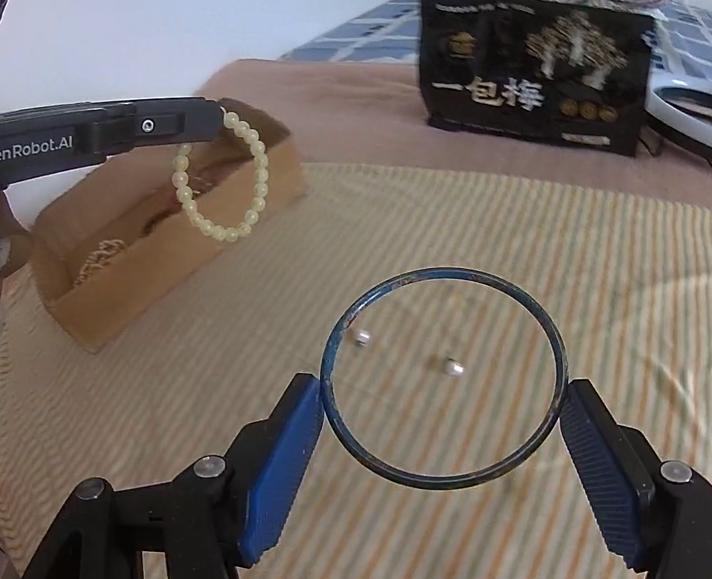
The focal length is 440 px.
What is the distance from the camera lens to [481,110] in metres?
0.41

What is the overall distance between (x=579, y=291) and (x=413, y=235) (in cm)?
13.4

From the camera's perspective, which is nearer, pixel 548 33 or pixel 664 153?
pixel 548 33

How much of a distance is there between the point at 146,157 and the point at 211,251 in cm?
17.1

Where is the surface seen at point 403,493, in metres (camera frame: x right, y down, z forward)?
(0.021, 0.108, 0.213)

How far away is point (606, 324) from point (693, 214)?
15.8cm

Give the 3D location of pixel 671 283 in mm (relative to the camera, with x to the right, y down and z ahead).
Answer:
(222, -2, 252)

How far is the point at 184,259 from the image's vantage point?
0.34 metres

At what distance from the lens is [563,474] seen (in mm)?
197

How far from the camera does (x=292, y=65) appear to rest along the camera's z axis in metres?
0.66

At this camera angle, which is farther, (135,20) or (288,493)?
(135,20)

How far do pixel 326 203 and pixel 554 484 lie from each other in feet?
0.96

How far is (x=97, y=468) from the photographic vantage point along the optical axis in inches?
10.07

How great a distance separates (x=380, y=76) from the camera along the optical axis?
0.57 m

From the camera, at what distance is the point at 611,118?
0.34 m

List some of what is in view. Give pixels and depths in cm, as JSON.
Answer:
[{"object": "striped blanket", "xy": [648, 313], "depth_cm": 24.3}]

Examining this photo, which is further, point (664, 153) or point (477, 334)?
point (664, 153)

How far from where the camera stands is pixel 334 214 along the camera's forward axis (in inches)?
14.79
